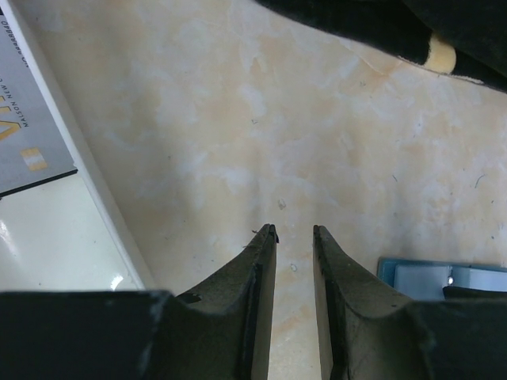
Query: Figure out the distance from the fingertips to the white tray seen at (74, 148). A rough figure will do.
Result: 13 cm, roughly.
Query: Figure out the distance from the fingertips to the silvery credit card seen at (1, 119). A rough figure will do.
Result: 15 cm, roughly.
